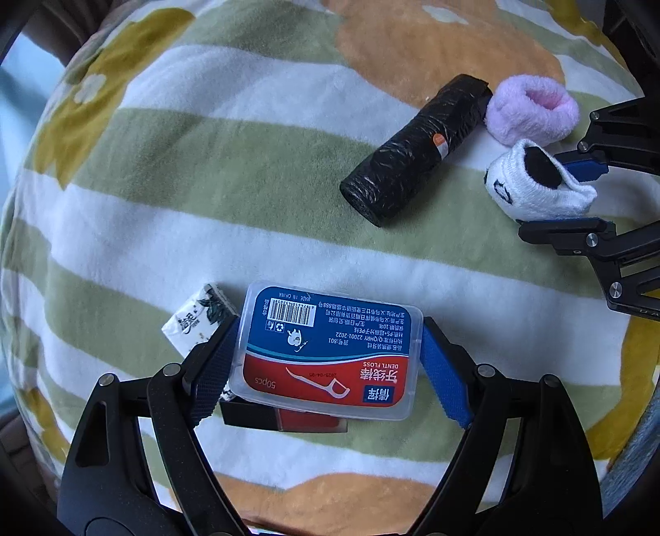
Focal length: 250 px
Question: Determine the additional camera distance of the spot at pixel (225, 464) over the spot at pixel (277, 376). I need it in mm. No need to be exact. Write numbers in words.
Answer: Thirty millimetres

Question: How far from the spot at pixel (509, 320) is the spot at pixel (282, 61) (mm)? No need to be exact. Write numbers in words.
Answer: Two hundred sixteen millimetres

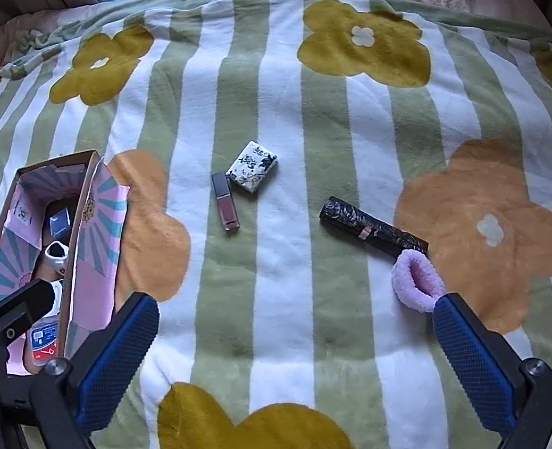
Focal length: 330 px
Question: Determine the additional camera distance of the spot at pixel (192, 57) over the spot at pixel (49, 355). I need it in mm. No need to be exact. Write numbers in words.
Answer: Two hundred six millimetres

Question: How far from the spot at pixel (385, 340) is the spot at pixel (192, 57) (mm)? No need to be exact. Write numbers in words.
Answer: Five hundred fifty-seven millimetres

